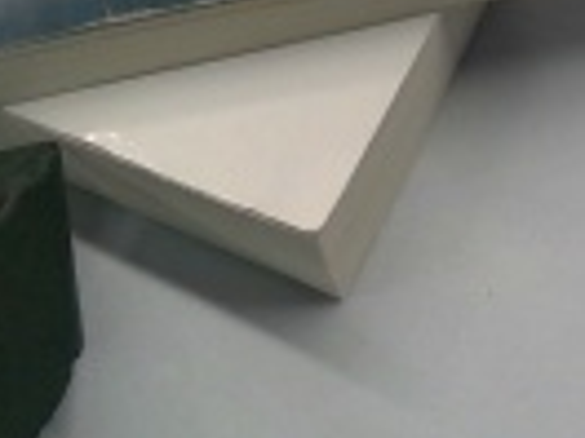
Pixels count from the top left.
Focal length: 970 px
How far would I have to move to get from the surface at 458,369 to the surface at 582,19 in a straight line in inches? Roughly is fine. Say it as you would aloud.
Two inches
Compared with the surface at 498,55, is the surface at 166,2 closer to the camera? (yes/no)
Yes
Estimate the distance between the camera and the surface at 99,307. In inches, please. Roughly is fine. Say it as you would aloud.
Four inches
